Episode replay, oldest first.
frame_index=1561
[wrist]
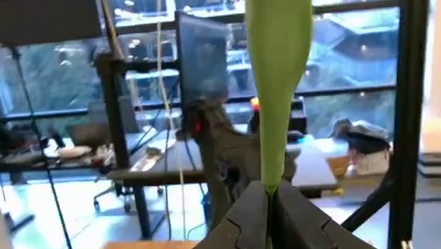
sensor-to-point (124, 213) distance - 3.02m
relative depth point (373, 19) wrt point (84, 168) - 1.15m
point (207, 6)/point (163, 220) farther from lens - Point (207, 6)
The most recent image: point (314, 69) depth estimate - 3.43m
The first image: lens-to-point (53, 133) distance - 2.54m
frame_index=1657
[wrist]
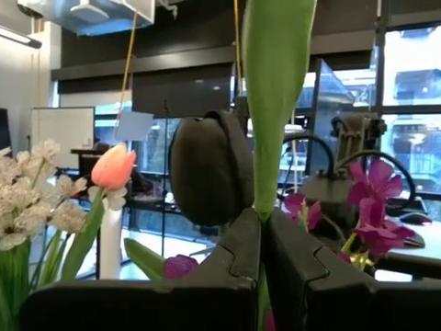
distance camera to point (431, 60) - 2.80m
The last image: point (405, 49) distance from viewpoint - 2.90m
